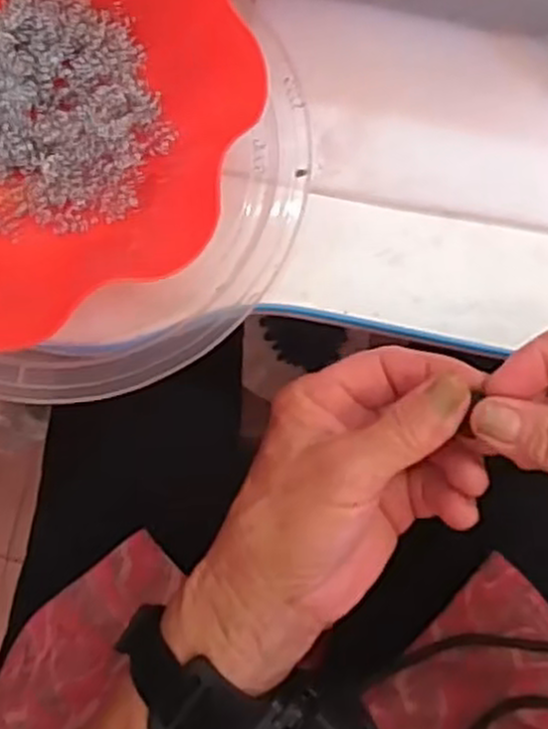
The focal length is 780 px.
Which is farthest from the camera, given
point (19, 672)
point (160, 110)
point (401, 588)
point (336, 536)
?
point (401, 588)

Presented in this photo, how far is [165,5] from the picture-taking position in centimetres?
34.3

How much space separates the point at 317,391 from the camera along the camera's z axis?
34.4cm

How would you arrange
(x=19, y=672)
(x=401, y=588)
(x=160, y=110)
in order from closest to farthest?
1. (x=160, y=110)
2. (x=19, y=672)
3. (x=401, y=588)

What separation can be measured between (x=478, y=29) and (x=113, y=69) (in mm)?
190

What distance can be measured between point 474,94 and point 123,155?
0.601 feet

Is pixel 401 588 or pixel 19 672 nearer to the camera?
pixel 19 672

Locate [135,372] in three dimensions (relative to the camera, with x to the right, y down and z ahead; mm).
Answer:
(-65, 2, 363)

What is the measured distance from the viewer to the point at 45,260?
34.1 centimetres

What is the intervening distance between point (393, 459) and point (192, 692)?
119 millimetres

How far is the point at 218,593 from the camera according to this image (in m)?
0.332

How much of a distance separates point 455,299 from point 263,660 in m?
0.184

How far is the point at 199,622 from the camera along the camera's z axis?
337 mm

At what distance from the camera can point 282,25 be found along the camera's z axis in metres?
0.385

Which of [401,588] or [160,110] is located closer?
[160,110]

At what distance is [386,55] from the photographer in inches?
15.30

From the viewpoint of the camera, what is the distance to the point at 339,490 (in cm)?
31.1

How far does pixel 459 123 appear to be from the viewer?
39.2 centimetres

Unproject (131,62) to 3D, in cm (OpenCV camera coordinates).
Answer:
(-7.1, -15.1, 36.3)

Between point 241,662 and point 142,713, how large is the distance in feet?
0.148

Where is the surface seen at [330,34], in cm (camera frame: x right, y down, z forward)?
(3.0, -17.4, 38.8)

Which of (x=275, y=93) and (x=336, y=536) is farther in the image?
(x=275, y=93)

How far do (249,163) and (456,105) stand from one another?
0.367 ft
